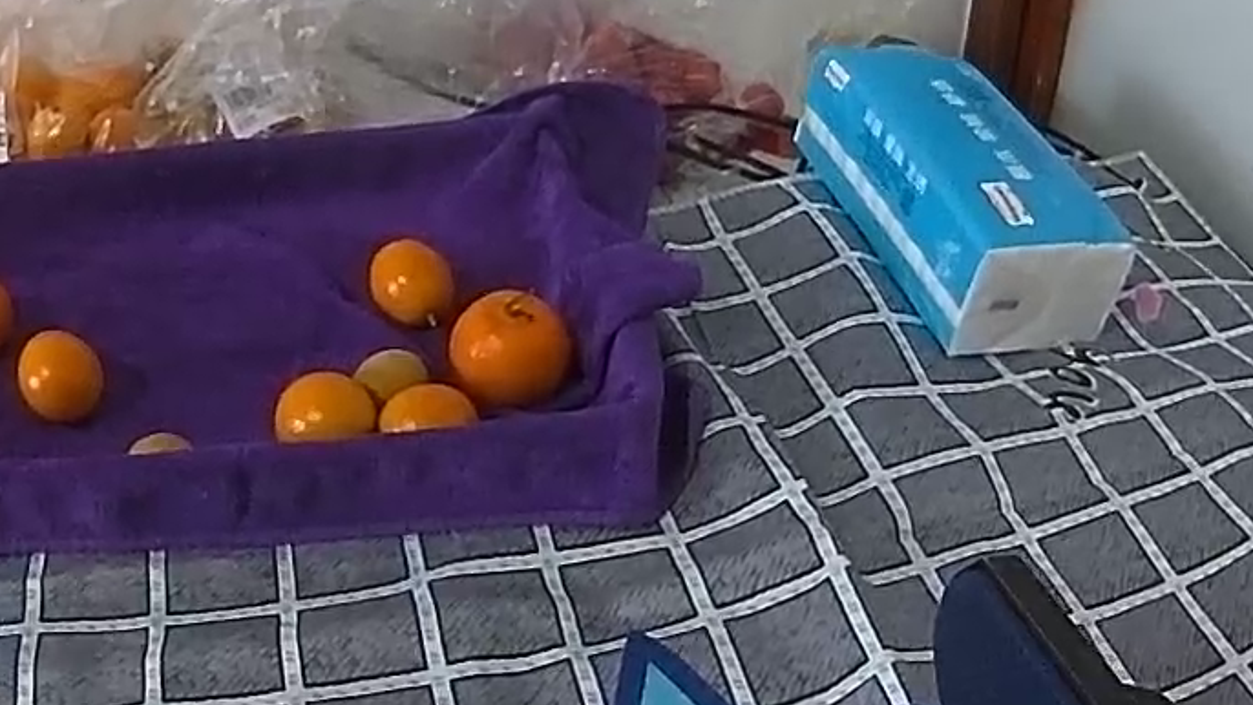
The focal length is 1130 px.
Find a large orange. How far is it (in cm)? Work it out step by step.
Position in the image: (508, 342)
Edge pixels: (450, 348), (572, 348)
Size in pixels = 572 - 450 = 122 px
Actual size ≈ 4.3 cm
Distance from the camera = focal length · actual size / size in pixels = 1130 · 4.3 / 122 = 39.8 cm
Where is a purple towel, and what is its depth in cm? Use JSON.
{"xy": [203, 267], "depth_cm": 47.9}
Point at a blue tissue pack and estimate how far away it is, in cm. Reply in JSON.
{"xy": [985, 225], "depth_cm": 39.2}
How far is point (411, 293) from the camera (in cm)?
43.5
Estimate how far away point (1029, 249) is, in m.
0.386
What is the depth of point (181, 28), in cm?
57.6
